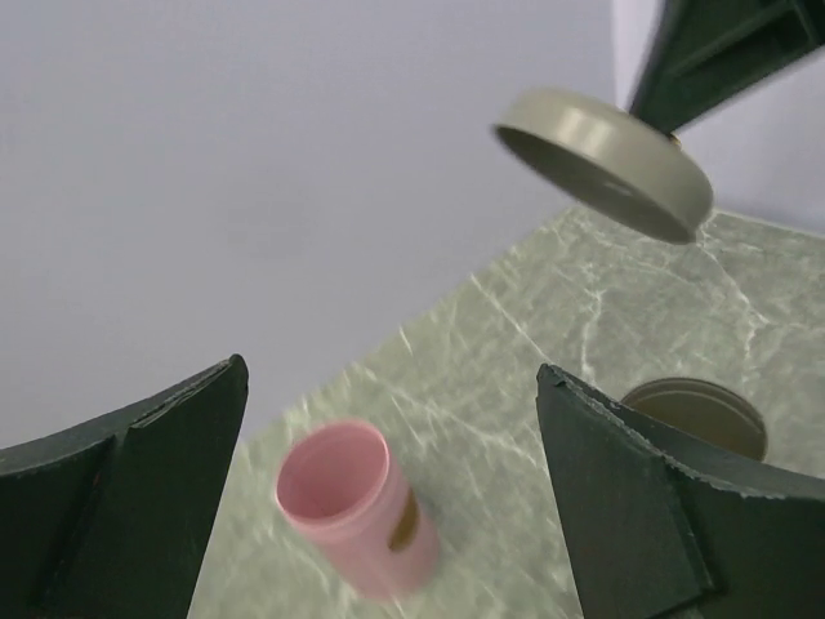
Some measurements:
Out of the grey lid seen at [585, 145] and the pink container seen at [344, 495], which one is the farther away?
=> pink container
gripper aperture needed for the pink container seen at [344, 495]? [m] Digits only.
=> 0.10
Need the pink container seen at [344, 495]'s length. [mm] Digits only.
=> 180
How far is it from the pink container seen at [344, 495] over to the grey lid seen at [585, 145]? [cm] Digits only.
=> 42
